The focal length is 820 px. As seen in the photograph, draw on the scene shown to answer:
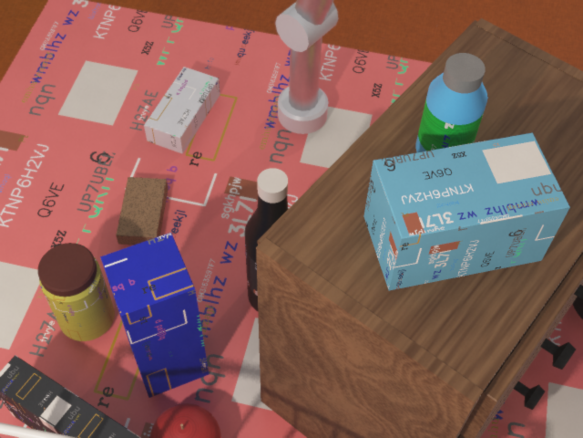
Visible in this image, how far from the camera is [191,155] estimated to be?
3.627ft

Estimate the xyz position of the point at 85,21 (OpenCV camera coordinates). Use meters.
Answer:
(-0.314, -0.300, 1.244)

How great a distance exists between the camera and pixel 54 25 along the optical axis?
4.063 feet

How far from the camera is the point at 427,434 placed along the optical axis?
66.9 centimetres

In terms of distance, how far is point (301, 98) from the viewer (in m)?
1.09

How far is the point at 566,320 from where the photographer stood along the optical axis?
0.98 metres

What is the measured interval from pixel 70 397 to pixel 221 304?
0.23m

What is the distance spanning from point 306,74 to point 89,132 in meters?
0.31

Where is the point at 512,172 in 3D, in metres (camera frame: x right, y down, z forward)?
(0.161, -0.033, 0.595)

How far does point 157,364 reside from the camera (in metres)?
0.86

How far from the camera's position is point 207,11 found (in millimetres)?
2433

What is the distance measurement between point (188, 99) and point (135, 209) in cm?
18.1

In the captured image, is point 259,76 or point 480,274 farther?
point 259,76

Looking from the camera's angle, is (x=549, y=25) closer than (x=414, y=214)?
No

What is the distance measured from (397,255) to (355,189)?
0.11 m

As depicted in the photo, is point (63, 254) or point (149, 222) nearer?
point (63, 254)

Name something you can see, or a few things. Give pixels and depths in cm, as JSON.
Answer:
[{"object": "box", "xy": [142, 210], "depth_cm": 102.8}]

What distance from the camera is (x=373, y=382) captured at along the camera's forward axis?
67.1 cm
